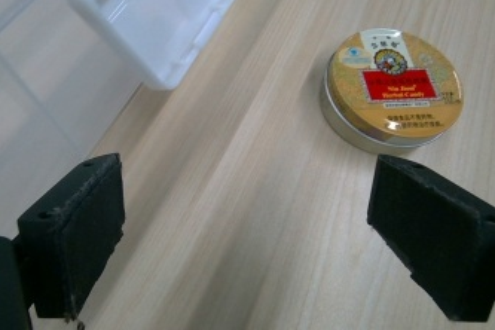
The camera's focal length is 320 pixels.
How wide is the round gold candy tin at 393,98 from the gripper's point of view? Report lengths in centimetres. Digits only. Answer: 6.9
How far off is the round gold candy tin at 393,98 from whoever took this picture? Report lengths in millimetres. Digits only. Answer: 164
